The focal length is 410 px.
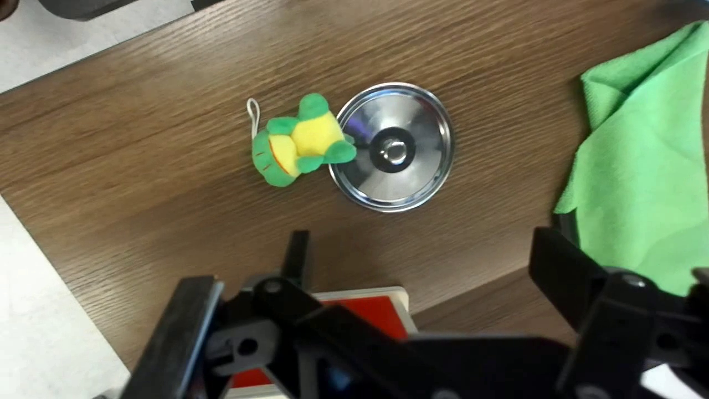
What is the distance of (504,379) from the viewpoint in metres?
0.083

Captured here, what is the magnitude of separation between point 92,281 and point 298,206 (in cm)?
16.4

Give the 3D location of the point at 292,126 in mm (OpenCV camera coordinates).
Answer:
(-39, -47, 256)

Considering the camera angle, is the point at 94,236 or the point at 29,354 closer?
the point at 94,236

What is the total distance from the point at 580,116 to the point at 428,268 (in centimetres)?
16.8

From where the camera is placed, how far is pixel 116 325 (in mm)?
317

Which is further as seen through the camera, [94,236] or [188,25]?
[94,236]

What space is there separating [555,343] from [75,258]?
0.324 meters

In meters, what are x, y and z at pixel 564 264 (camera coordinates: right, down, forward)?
(0.071, 0.022, 0.138)

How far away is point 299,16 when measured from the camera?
0.271 meters

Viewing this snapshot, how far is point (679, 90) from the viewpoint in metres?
0.299

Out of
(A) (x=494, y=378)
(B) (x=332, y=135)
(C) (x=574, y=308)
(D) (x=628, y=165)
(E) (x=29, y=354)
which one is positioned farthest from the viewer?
(E) (x=29, y=354)

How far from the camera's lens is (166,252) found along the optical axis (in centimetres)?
30.5

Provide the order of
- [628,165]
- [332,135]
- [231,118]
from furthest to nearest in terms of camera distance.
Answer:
[628,165] → [231,118] → [332,135]

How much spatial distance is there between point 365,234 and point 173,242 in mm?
145

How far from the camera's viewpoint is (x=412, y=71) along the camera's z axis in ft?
0.950

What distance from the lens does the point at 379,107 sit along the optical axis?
28.9 centimetres

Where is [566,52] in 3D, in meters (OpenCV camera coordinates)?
(0.155, -0.109, 0.299)

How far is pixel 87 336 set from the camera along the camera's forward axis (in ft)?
2.929

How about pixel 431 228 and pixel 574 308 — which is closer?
pixel 574 308

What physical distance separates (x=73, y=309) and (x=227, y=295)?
2.494 ft

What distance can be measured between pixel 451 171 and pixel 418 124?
0.047m

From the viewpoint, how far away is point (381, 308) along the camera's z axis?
1.009 ft
